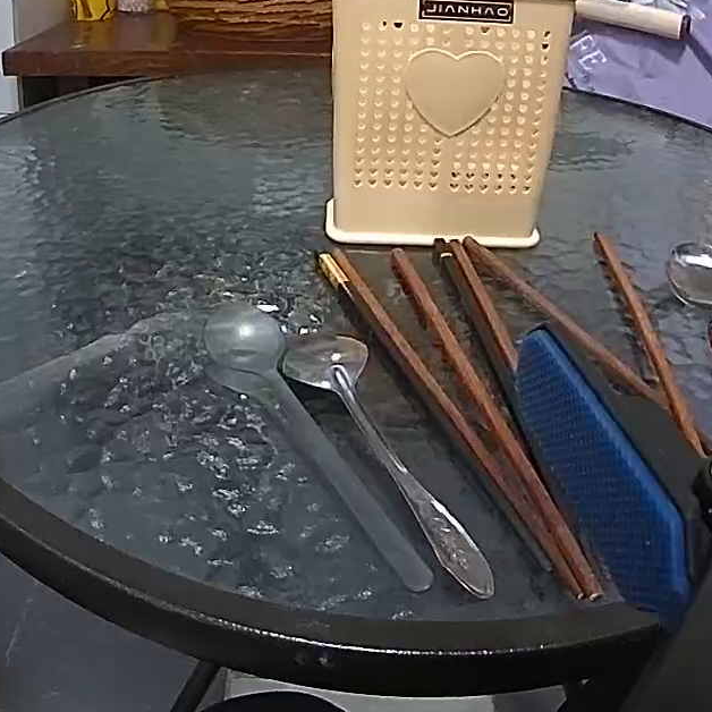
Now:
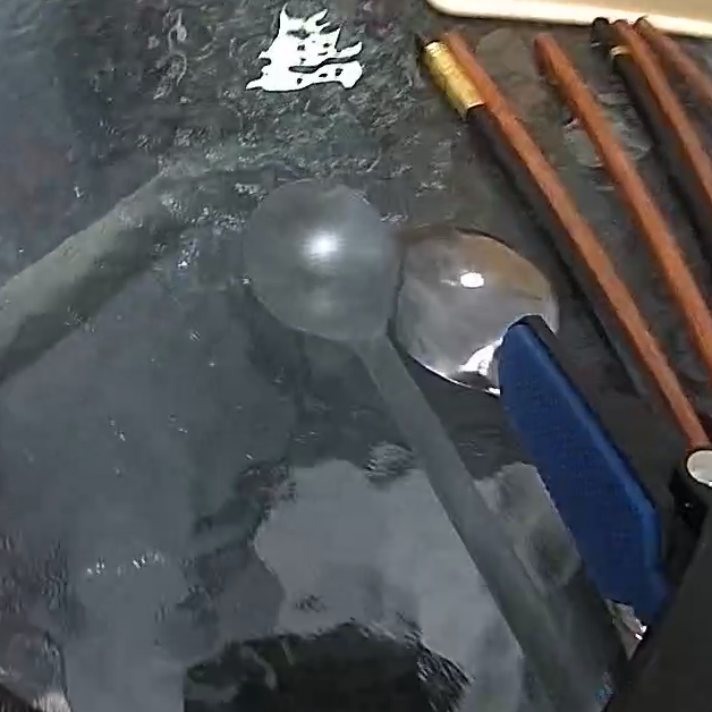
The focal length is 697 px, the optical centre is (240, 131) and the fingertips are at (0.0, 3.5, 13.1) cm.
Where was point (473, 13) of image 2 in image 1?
[356, 241]
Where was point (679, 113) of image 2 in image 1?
[479, 285]
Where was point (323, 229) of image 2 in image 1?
[243, 324]
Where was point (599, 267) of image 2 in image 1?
[404, 352]
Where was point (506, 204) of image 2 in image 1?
[356, 330]
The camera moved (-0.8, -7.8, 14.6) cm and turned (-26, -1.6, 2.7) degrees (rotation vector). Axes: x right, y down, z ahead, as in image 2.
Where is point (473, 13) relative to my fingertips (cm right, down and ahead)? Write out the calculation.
In image 1: (356, 241)
Lens distortion: too large to triangulate
Estimated depth ≈ 24.6 cm
Right of the camera ≈ 8.6 cm
Down from the camera ≈ -4.4 cm
From the fingertips = (right, down, depth) - fingertips = (8.6, -4.4, 24.6) - (0.0, 3.5, 13.1) = (8.6, -7.9, 11.5) cm
Would closing now pinch that exact spot? no
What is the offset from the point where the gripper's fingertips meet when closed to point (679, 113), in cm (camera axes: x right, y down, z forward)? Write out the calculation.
In image 1: (479, 285)
Lens distortion: too large to triangulate
Estimated depth ≈ 19.6 cm
Right of the camera ≈ 14.4 cm
Down from the camera ≈ -0.6 cm
From the fingertips = (right, down, depth) - fingertips = (14.4, -0.6, 19.6) - (0.0, 3.5, 13.1) = (14.4, -4.1, 6.5) cm
Would closing now pinch that exact spot? no
